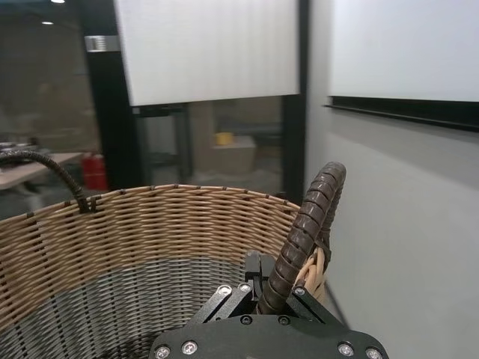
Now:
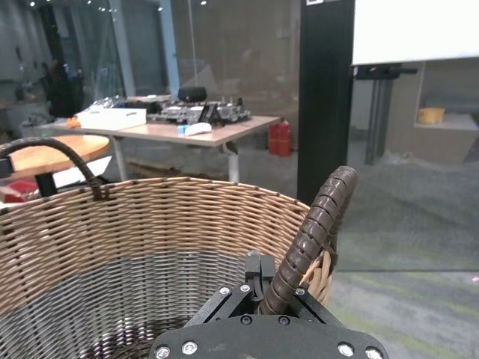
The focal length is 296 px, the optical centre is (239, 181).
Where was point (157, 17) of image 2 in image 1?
hidden
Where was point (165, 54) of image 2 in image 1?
hidden
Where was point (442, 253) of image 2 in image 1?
hidden
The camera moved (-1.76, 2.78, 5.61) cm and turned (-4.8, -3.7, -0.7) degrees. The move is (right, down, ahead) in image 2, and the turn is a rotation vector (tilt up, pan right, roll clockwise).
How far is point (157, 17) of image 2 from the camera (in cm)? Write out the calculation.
Match in image 1: hidden, so can't triangulate
Depth by eye ≈ 253.8 cm
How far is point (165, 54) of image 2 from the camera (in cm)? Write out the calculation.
Match in image 1: hidden, so can't triangulate
Depth by eye ≈ 263.5 cm
